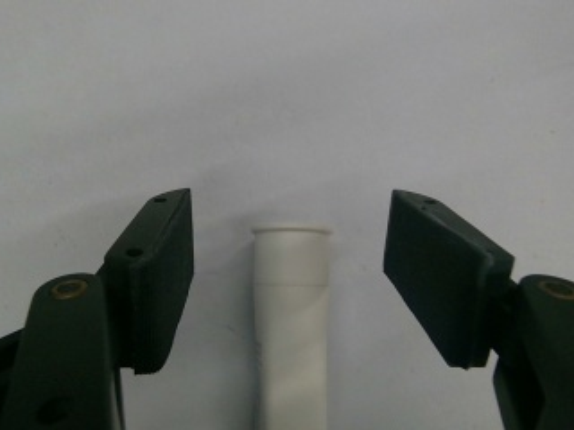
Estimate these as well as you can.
closest between the spot at x=562, y=404 and the spot at x=526, y=242 = The spot at x=562, y=404
the spot at x=275, y=74–the spot at x=526, y=242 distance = 0.118 meters
depth reading for the spot at x=275, y=74 = 0.153 meters
the spot at x=381, y=396 camera depth = 0.136 meters
the spot at x=321, y=180 camera depth = 0.147 meters
Euclidean the spot at x=321, y=180–the spot at x=255, y=335 = 0.061 meters
the spot at x=85, y=178 distance to camera = 0.134 meters
lens-to-spot at x=255, y=335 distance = 0.126 meters
